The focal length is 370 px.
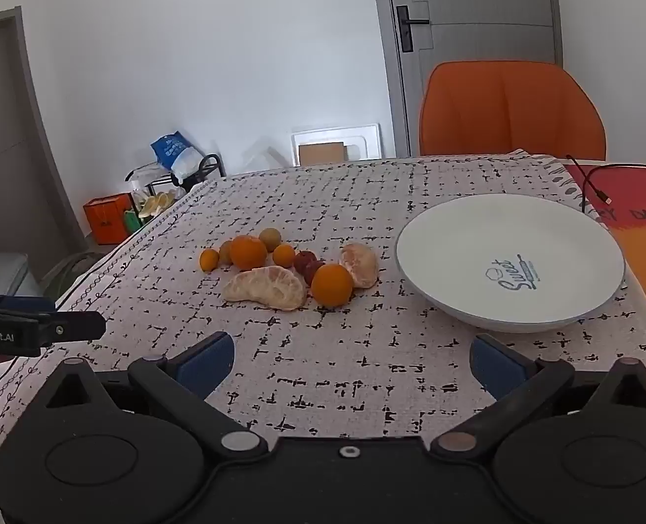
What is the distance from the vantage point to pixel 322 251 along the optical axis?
1.344 ft

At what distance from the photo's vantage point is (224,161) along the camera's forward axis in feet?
6.798

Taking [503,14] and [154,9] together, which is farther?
[154,9]

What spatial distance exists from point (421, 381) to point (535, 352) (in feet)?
0.288

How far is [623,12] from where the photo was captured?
66.9cm

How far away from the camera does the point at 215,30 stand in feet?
5.428

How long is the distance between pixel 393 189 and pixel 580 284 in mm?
305

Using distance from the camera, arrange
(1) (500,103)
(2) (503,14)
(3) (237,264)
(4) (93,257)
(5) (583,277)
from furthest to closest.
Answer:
(4) (93,257), (2) (503,14), (1) (500,103), (3) (237,264), (5) (583,277)

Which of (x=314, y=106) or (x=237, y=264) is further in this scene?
(x=314, y=106)

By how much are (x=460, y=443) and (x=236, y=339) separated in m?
0.276

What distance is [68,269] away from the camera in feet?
7.354

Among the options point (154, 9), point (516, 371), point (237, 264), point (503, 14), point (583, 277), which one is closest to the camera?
point (516, 371)

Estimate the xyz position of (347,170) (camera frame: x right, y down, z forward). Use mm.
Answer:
(41, -157, 620)

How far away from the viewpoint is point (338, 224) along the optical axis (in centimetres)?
44.7

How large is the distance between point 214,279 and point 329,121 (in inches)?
62.96

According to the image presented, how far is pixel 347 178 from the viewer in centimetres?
58.6

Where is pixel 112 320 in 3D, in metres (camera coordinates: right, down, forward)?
(-0.237, 0.067, 0.361)

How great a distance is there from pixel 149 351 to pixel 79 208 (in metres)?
2.827

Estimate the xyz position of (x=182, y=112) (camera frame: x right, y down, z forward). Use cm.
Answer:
(-85.2, -87.7, 196.0)

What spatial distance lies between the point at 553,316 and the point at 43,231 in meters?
3.012

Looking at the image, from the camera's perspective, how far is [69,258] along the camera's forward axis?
241.6cm

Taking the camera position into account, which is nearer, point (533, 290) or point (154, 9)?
point (533, 290)

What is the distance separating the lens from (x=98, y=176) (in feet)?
7.687
